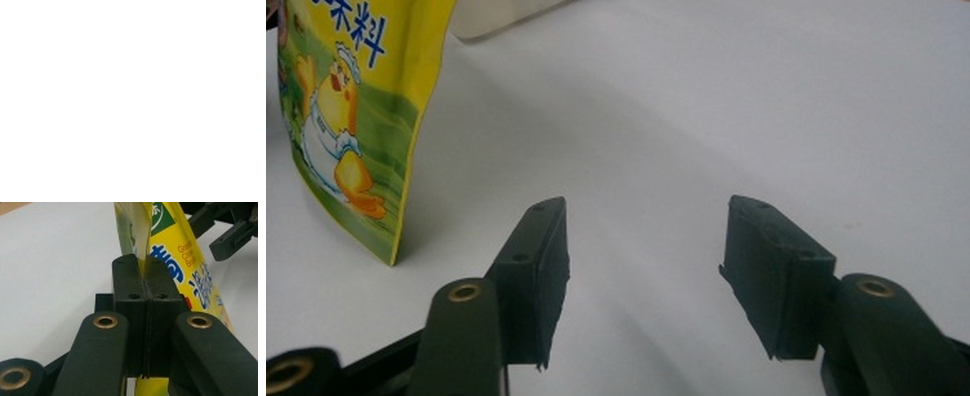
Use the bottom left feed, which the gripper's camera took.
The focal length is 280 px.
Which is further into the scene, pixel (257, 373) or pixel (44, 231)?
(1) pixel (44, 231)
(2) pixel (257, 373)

1

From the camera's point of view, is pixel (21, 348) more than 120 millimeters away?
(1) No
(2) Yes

2

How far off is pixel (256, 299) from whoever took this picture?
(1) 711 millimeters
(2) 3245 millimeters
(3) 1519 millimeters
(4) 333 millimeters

4

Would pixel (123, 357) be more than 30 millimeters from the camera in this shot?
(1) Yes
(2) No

1

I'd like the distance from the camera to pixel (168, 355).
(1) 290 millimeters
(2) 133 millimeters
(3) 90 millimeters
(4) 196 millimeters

3

